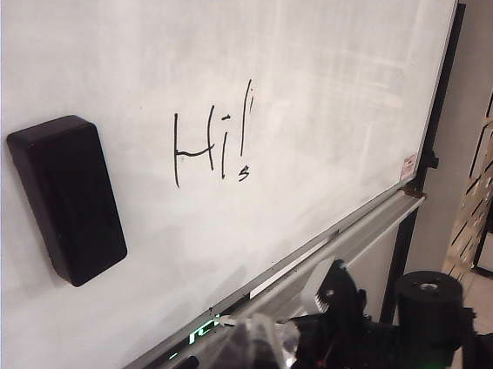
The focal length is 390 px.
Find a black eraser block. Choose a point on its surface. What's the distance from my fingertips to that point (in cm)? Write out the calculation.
Where the fingertips would meet: at (247, 336), depth ~ 9.5 cm
Black eraser block: at (57, 154), depth ~ 26.3 cm
Forward = object depth - fingertip depth = 26.3 - 9.5 = 16.8 cm
Right of the fingertips ~ -14.2 cm
Down from the fingertips ~ -5.3 cm
Distance = sqrt(forward**2 + right**2 + down**2) = sqrt(16.8**2 + (-14.2)**2 + (-5.3)**2) = 22.6 cm
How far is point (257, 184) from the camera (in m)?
0.512
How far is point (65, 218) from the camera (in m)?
0.283
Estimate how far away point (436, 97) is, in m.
1.043
